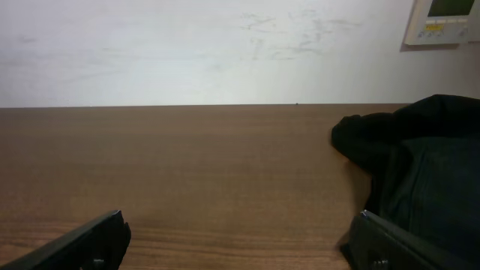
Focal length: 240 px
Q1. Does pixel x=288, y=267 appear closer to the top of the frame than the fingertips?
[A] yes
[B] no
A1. [B]

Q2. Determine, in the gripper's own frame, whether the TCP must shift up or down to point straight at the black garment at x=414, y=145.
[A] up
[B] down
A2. [B]

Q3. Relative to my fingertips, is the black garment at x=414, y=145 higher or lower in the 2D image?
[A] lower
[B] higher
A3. [B]

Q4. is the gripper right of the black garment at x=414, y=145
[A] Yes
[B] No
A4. [B]

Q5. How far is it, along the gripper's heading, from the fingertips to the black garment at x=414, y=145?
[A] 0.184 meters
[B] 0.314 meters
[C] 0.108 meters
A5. [A]

